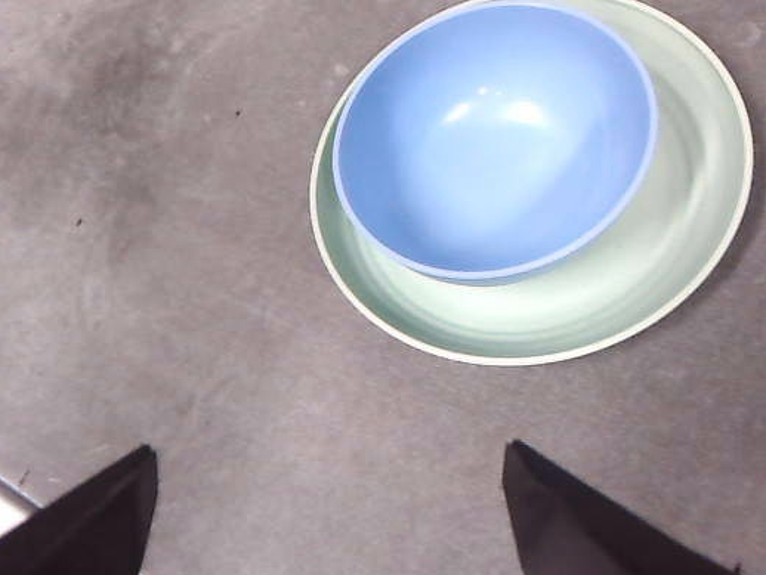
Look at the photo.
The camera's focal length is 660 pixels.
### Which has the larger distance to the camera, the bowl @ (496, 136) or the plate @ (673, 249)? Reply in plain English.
The bowl is more distant.

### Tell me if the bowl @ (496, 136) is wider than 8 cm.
Yes.

